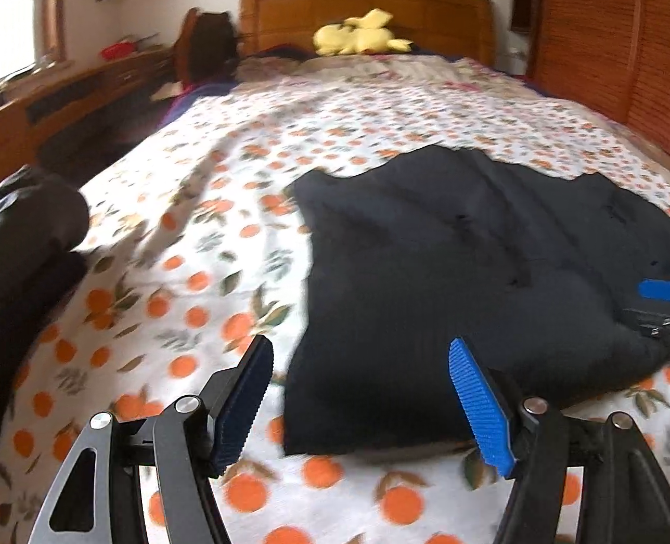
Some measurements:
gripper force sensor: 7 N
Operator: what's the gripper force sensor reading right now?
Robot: 7 N
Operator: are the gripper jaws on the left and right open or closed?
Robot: open
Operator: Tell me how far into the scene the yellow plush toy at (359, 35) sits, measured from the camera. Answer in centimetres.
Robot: Close to 126.9 cm.
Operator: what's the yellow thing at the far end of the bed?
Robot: it's a yellow plush toy.
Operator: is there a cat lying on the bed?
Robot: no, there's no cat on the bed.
